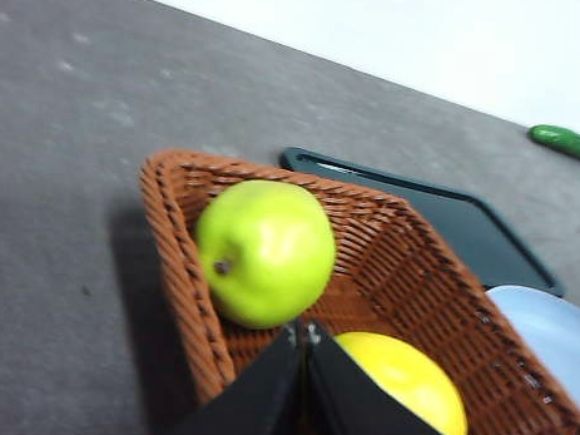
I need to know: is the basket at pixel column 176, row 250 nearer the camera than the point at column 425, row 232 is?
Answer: Yes
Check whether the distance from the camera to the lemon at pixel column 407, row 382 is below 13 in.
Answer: Yes
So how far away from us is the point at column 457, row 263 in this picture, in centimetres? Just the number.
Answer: 35.0
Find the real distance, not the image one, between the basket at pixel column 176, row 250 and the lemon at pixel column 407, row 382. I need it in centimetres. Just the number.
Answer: 11.0
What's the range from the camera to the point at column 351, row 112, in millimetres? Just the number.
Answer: 713
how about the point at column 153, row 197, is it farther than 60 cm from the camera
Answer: No
